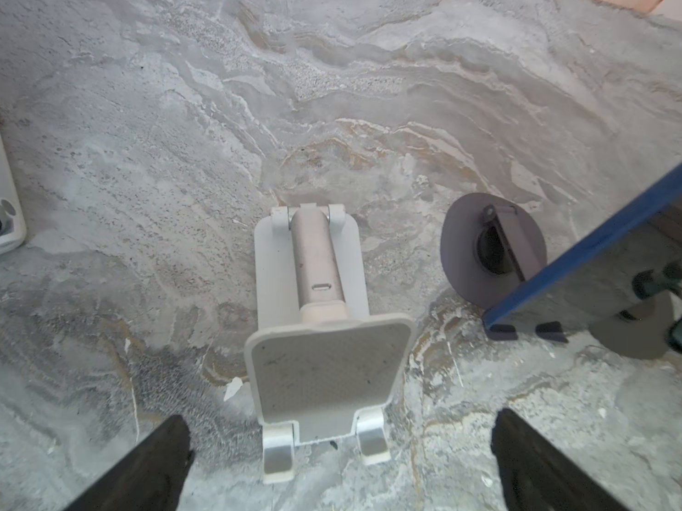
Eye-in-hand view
Distance the end effector must still advance to draw even with the empty white stand at (324, 350)?
(A) 1.5 cm
(B) 0.9 cm
(C) 2.6 cm
Answer: C
How do I reposition the tool tip sideways and up or down so it's aimed at the empty white stand at (324, 350)?
Answer: 0.5 cm left, then 0.6 cm up
